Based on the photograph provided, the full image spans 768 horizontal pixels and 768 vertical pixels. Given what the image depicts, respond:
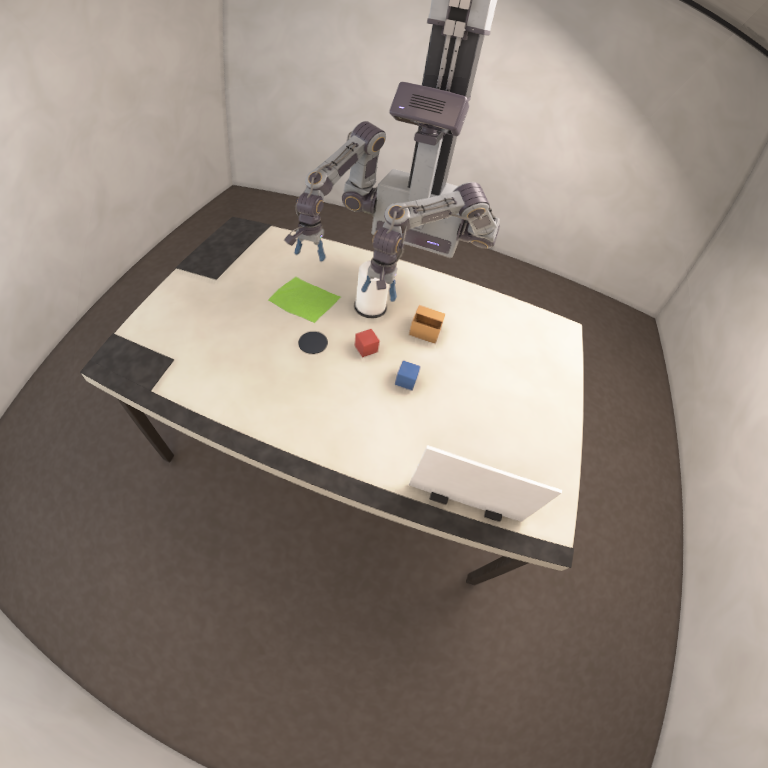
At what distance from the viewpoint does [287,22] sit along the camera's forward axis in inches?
78.94

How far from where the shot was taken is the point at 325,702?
1.214 meters

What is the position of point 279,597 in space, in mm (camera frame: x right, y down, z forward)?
(-440, 900, 1458)

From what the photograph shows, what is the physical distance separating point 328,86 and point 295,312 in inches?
88.83

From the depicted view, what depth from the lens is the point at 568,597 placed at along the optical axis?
1.561 m

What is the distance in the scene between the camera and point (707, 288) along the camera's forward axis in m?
2.191

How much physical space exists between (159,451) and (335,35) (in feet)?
9.645

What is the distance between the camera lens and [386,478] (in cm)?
105.4

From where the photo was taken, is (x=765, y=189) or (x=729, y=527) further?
(x=765, y=189)

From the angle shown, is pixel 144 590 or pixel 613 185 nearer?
pixel 144 590

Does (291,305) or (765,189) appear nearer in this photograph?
(291,305)

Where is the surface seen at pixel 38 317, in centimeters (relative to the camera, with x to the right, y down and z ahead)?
(-219.7, -42.3, 180.7)

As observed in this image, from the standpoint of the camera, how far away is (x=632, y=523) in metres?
1.811

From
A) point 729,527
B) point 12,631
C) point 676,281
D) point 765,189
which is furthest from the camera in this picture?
point 676,281

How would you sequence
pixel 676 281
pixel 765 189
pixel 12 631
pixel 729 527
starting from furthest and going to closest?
pixel 676 281 > pixel 765 189 > pixel 729 527 > pixel 12 631

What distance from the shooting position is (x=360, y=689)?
1.265 meters

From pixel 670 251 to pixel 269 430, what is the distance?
10.422 feet

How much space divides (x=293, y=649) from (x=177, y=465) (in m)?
1.022

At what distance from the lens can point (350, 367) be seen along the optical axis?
4.136 ft

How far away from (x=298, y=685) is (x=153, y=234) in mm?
3158

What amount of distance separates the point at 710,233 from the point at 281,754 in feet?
13.515

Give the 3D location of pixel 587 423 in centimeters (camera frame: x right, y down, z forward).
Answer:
(123.8, 24.0, 217.6)

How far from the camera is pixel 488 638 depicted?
1.436 m
